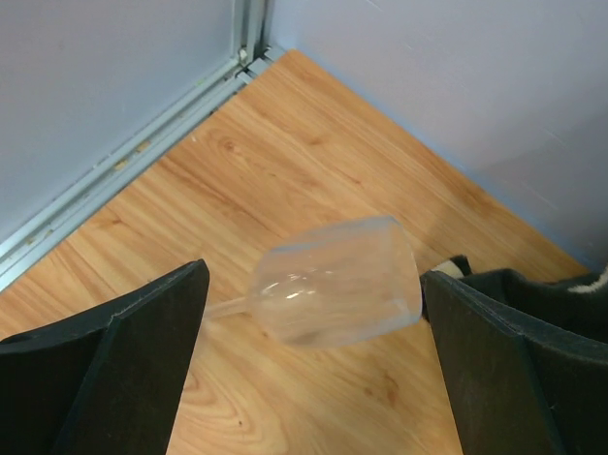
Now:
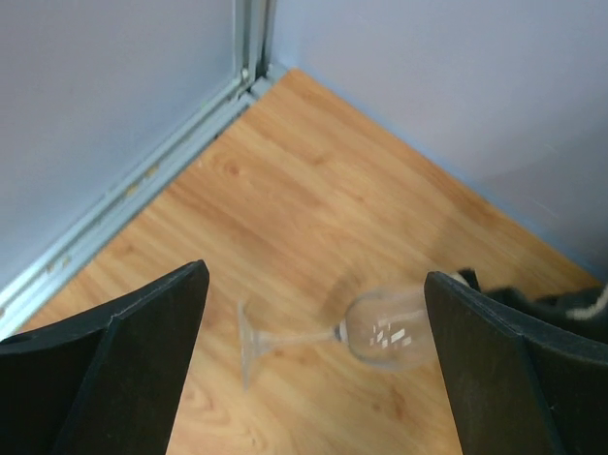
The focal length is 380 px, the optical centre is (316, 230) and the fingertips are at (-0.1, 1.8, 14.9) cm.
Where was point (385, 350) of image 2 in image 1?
[378, 334]
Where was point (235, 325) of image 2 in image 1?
[224, 302]
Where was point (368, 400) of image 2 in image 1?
[360, 384]
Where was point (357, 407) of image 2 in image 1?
[349, 391]
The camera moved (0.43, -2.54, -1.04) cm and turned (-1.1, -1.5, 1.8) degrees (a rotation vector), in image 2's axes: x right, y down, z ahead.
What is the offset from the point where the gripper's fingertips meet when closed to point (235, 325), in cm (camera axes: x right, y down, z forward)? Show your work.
Match in image 1: (224, 302)
Lens distortion: small
Without the rotation = (224, 302) rotated by (1.1, 1.5, -1.8) degrees = (237, 297)
Disparity in y = 297 - 325 = -28 px
Pixels from centre = 297 - 230 = 67 px
Depth = (focal length × move down - pixels from centre × move ahead) / disparity = (380 × (-2.54) - 67 × (-1.04)) / (-28) = (-965.2 - (-69.68)) / (-28) = -895.52 / (-28) = 32.0 cm
Right of the camera = (x - centre x) × depth / focal length = (235 - 316) × 32.0 / 380 = -6.8 cm
Down from the camera = (y - centre y) × depth / focal length = (325 - 230) × 32.0 / 380 = 8.0 cm
From the fingertips = (right, down, depth) - fingertips = (-6.8, 8.0, 32.0) - (-0.1, 1.8, 14.9) = (-6.7, 6.2, 17.1) cm
Between the fingers? no
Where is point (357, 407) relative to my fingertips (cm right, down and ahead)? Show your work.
Match in image 1: (349, 391)
Lens distortion: small
Without the rotation = (349, 391) rotated by (1.1, 1.5, -1.8) degrees = (364, 382)
Disparity in y = 382 - 407 = -25 px
Pixels from centre = 382 - 230 = 152 px
Depth = (focal length × move down - pixels from centre × move ahead) / disparity = (380 × (-2.54) - 152 × (-1.04)) / (-25) = (-965.2 - (-158.08)) / (-25) = -807.12 / (-25) = 32.3 cm
Right of the camera ≈ 3.5 cm
Down from the camera ≈ 15.2 cm
From the fingertips = (right, down, depth) - fingertips = (3.5, 15.2, 32.3) - (-0.1, 1.8, 14.9) = (3.6, 13.4, 17.4) cm
Between the fingers? no
